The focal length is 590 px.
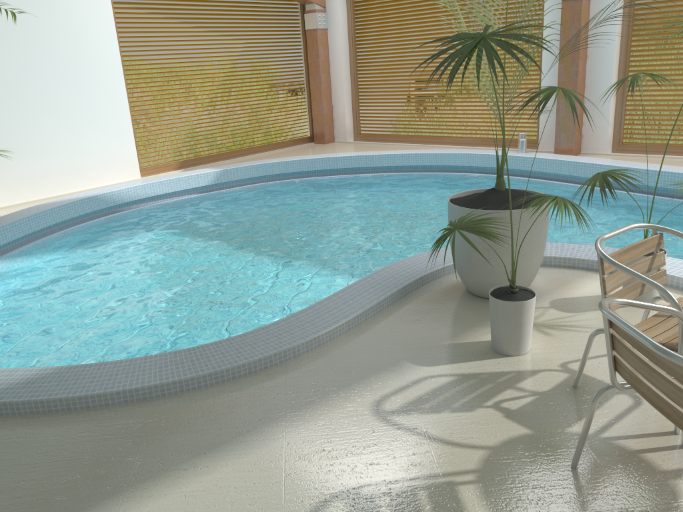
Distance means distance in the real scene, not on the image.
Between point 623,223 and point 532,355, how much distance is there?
383 cm

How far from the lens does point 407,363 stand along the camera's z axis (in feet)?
10.5

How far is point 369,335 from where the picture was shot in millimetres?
3560

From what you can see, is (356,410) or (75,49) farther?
(75,49)

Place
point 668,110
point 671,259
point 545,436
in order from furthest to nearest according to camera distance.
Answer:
1. point 668,110
2. point 671,259
3. point 545,436

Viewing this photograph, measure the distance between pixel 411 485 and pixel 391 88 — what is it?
33.3 ft

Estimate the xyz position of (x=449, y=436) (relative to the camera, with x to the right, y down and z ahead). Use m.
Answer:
(0.47, 0.78, 2.57)

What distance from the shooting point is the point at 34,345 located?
432cm

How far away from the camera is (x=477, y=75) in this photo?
2.46 m

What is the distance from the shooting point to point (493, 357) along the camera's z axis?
3208 millimetres

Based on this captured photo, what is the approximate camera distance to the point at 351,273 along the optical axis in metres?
5.36

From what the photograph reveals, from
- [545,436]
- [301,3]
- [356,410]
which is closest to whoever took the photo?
[545,436]

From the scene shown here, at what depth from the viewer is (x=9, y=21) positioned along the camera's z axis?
755 cm

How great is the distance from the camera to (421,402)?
2832mm

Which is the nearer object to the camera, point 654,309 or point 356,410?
point 654,309

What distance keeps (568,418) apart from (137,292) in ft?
12.7

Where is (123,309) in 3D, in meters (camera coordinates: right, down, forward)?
(-1.80, 0.44, 4.88)

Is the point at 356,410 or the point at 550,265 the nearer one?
the point at 356,410

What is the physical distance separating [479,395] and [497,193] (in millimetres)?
1498

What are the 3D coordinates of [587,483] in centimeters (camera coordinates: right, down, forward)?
(93, 86, 224)

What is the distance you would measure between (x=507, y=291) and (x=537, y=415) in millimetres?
746

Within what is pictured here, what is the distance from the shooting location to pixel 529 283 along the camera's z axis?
391 centimetres

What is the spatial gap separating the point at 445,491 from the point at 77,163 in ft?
25.8
